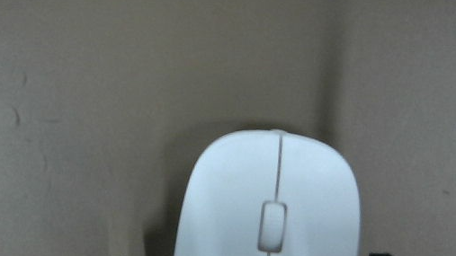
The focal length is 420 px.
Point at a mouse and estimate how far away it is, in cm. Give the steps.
Pixel: (268, 240)
Edges: (178, 225), (357, 248)
Apparent span = sqrt((357 - 178)**2 + (248 - 225)**2) = 180 px
Physical span ~ 5.7 cm
Depth = focal length * physical span / apparent span = 420 * 5.7 / 180 = 13.3 cm
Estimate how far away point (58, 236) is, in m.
0.152
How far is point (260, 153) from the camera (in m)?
0.130
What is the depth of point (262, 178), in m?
0.129
